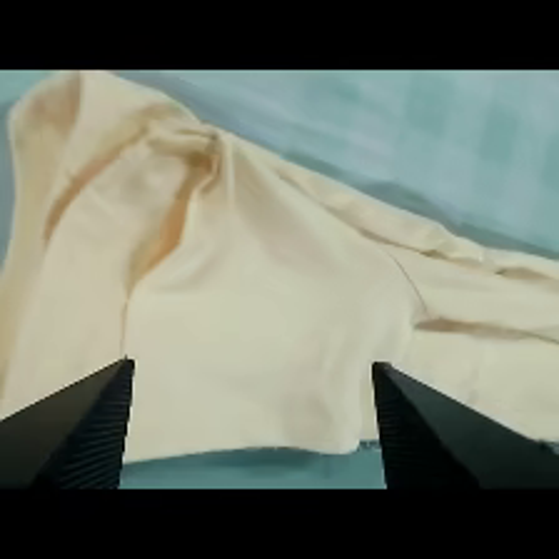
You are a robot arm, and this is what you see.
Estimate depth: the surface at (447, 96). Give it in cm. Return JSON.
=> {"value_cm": 40.3}
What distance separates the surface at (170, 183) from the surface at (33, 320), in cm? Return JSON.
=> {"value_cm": 9.4}
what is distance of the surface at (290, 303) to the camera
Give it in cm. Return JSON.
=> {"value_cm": 35.6}
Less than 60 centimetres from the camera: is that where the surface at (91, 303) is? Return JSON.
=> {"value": true}
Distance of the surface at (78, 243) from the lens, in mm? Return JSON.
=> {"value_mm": 282}
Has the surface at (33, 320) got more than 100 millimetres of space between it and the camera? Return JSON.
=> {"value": true}
